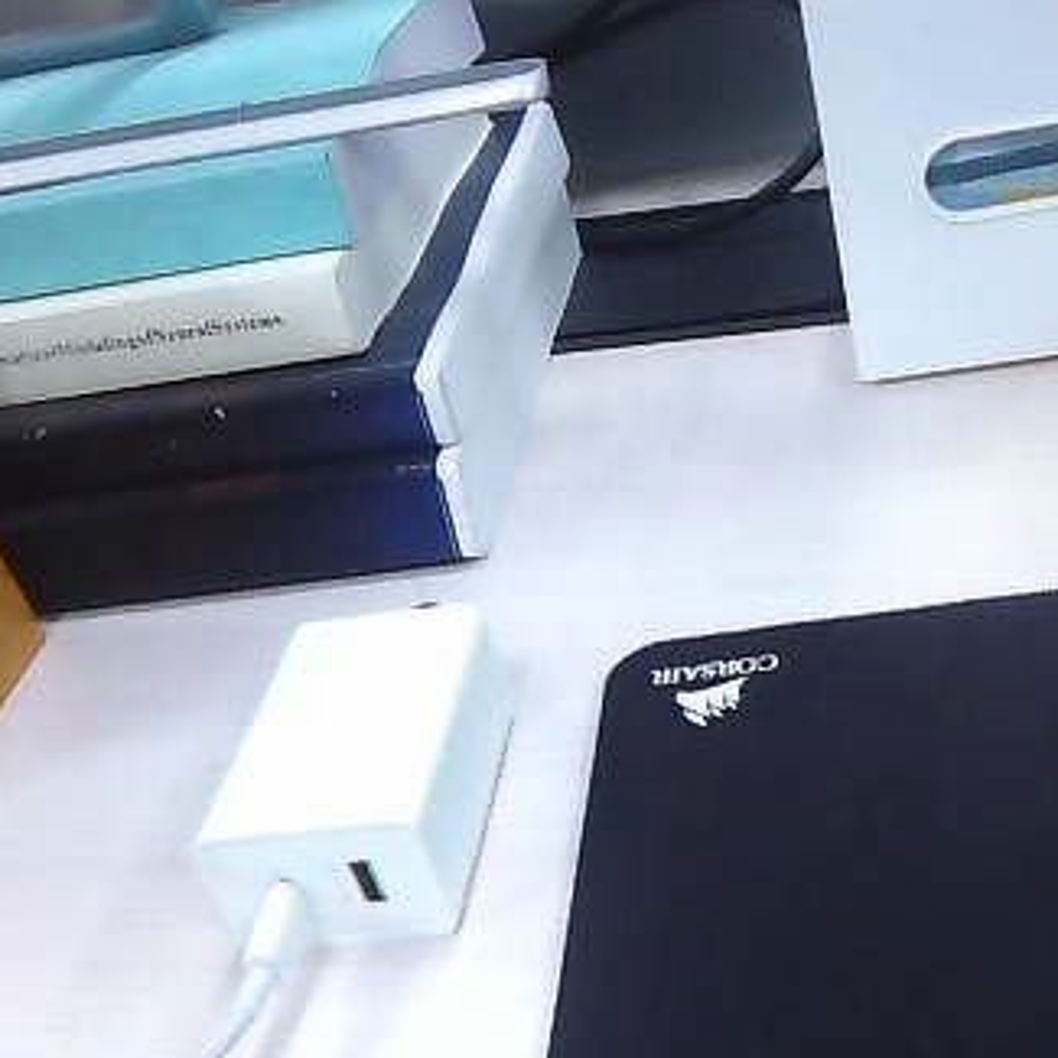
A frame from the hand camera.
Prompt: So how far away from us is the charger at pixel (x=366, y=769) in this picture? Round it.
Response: around 29 centimeters

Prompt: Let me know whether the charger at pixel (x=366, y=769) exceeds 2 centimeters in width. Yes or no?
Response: yes

